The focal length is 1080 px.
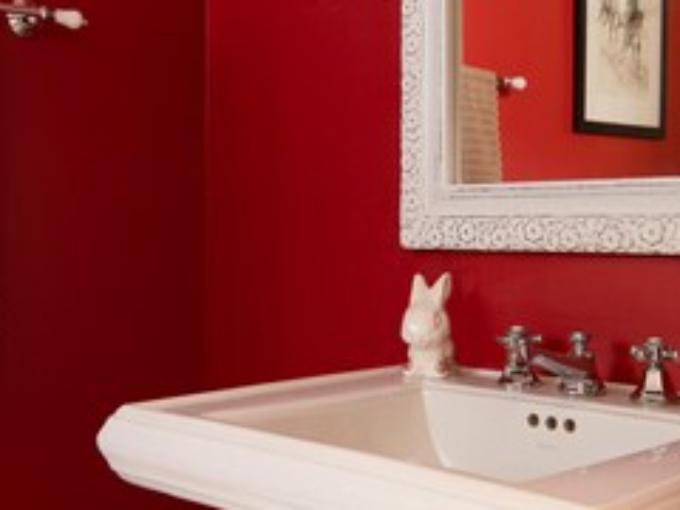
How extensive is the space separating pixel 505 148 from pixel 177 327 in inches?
29.4

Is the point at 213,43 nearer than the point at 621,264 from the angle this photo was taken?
No

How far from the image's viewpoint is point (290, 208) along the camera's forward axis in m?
1.82

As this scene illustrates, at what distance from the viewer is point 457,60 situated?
1561mm

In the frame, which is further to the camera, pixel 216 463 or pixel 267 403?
pixel 267 403

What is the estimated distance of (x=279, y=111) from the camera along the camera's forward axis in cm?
185

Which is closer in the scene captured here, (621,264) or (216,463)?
(216,463)

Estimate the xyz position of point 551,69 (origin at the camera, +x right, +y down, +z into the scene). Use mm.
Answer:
(276, -240, 1452)

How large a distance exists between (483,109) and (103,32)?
0.70 metres

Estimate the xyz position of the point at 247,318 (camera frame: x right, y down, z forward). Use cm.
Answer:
(-16, 11, 190)

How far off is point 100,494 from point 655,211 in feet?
3.50

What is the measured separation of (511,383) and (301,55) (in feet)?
2.37

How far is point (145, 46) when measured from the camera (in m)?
1.92

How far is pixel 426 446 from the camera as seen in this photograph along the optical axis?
4.56 feet

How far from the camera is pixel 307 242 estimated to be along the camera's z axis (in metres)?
1.79

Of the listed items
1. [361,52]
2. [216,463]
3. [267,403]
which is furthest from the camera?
[361,52]

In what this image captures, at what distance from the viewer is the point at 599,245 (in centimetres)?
135

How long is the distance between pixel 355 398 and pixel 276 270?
0.56 meters

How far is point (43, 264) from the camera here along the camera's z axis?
1768 mm

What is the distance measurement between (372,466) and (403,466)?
3 centimetres

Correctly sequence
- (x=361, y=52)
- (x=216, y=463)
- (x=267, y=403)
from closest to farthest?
1. (x=216, y=463)
2. (x=267, y=403)
3. (x=361, y=52)

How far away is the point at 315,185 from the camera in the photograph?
5.83ft

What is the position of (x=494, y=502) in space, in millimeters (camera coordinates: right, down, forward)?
(115, 185, 794)
